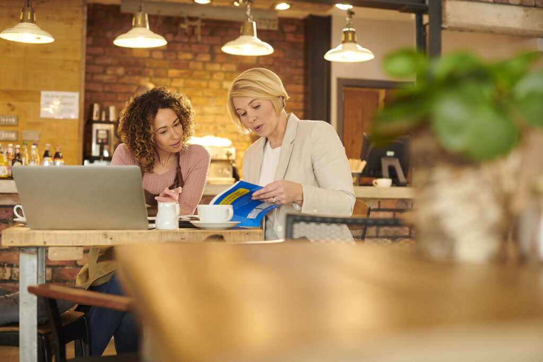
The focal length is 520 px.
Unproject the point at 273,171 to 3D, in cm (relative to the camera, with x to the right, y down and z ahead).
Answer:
(1, -4, 218)

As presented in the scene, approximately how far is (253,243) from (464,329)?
2.33 ft

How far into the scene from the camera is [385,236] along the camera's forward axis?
11.3 feet

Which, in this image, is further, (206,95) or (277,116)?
(206,95)

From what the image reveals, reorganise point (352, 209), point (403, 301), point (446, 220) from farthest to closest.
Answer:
1. point (352, 209)
2. point (446, 220)
3. point (403, 301)

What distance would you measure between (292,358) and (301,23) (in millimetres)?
6592

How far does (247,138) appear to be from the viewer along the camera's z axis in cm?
631

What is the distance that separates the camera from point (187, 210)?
226 cm

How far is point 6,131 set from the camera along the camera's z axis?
502 centimetres

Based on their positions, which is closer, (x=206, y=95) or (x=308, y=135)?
(x=308, y=135)

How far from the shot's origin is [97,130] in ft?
18.3

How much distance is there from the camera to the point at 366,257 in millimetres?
650

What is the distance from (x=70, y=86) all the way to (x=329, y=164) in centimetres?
383

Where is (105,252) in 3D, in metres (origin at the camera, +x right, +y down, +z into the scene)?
(-0.59, 0.26, 1.87)

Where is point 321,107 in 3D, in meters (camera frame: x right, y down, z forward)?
(0.59, -0.88, 6.27)

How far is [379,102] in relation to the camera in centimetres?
729

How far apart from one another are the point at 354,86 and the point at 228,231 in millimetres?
5074

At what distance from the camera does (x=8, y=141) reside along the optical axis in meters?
5.06

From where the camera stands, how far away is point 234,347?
28 centimetres

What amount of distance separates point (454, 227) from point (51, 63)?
5.14 meters

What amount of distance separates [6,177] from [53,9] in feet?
7.91

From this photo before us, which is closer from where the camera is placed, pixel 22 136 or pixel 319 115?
pixel 22 136

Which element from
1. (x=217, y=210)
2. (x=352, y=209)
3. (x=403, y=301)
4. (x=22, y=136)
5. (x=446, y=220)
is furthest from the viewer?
(x=22, y=136)
